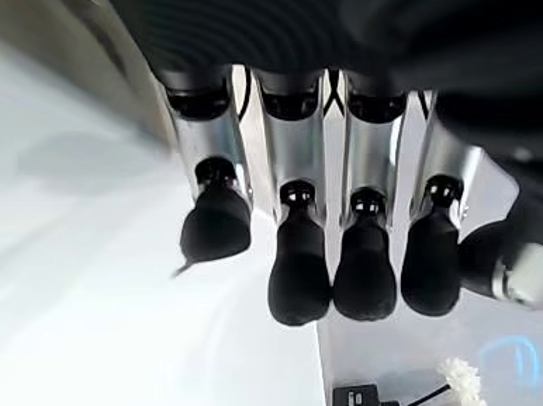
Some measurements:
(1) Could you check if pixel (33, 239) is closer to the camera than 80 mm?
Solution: No.
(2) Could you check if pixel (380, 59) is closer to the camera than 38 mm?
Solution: No.
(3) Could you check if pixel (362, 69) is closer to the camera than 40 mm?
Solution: No.
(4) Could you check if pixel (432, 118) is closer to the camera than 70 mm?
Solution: No.
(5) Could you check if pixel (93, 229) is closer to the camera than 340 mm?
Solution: Yes.
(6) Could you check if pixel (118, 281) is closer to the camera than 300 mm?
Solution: Yes.
